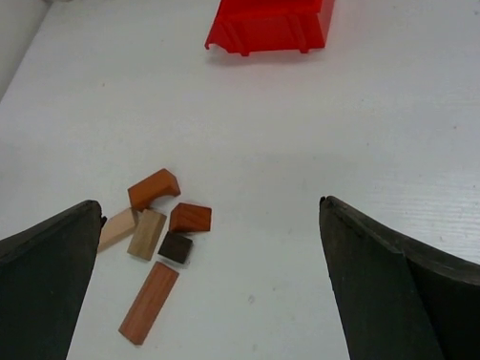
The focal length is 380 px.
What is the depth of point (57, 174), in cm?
60.5
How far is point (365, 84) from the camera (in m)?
0.453
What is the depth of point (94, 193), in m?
0.554
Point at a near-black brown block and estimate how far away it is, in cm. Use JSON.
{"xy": [177, 245], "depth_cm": 44.2}
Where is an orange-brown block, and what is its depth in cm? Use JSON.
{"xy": [161, 183], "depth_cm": 47.6}
